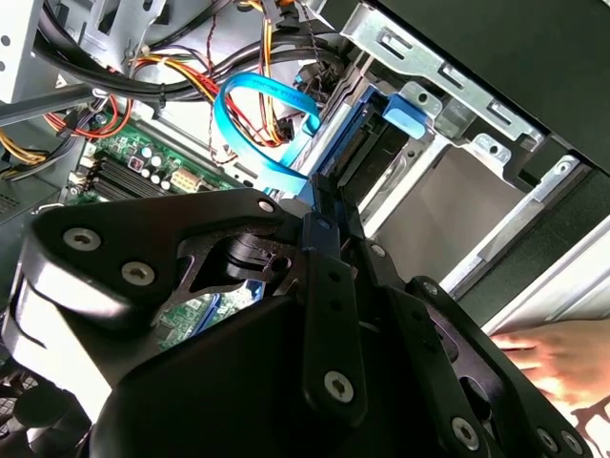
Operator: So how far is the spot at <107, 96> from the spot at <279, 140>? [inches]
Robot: Close to 5.1 inches.
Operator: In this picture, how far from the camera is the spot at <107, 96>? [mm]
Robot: Around 268 millimetres.
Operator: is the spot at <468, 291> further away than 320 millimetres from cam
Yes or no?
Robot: no
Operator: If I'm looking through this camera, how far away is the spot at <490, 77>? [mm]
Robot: The depth is 123 millimetres.
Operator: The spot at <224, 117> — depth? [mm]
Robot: 151 millimetres or so.
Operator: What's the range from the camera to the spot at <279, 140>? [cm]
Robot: Roughly 26.1 centimetres from the viewpoint.
